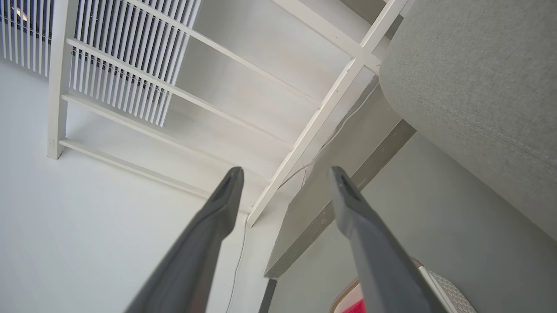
Estimate depth: pixel 384,191.
Around 677 mm
For this image, determine the depth of pixel 337,98.
Around 733 mm
Is pixel 372,241 or pixel 317,256 the nearer one?
Pixel 372,241
Which sits further from the lens, pixel 122,107 or pixel 146,18?
Pixel 122,107
Depth reading at pixel 85,79?
Around 761 mm
